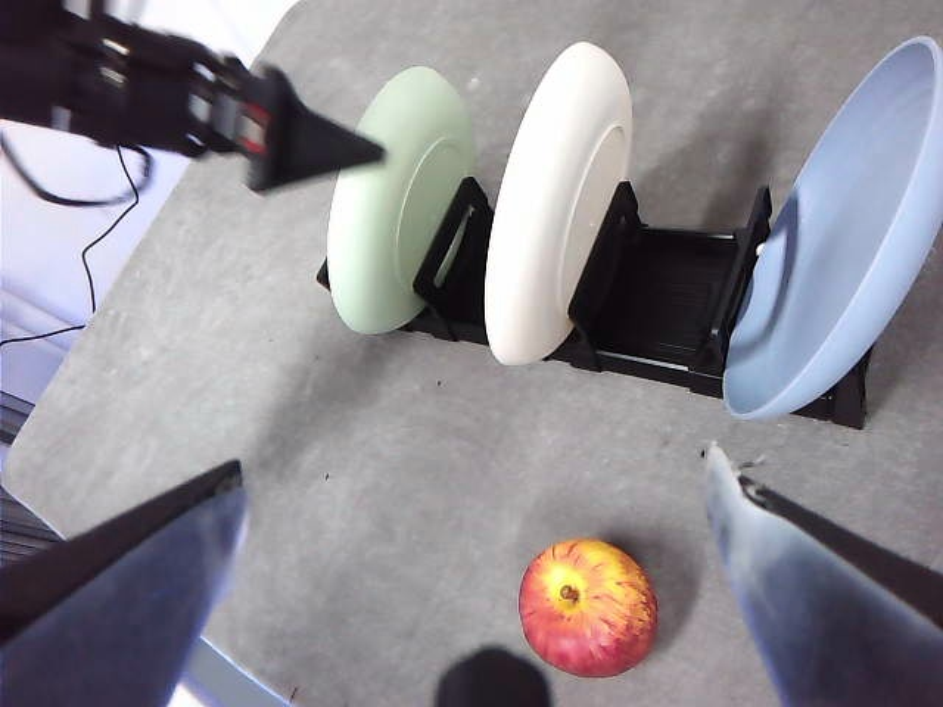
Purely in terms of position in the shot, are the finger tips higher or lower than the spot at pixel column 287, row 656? In the shot, the finger tips appear higher than the spot at pixel column 287, row 656.
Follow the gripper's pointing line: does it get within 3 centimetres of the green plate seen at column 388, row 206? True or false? False
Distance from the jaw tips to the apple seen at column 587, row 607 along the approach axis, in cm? The apple seen at column 587, row 607 is 16.1 centimetres ahead.
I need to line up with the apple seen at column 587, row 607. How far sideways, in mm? For the apple seen at column 587, row 607: 55 millimetres right.
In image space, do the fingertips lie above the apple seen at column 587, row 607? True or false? True.
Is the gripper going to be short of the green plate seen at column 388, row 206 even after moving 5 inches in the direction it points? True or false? True
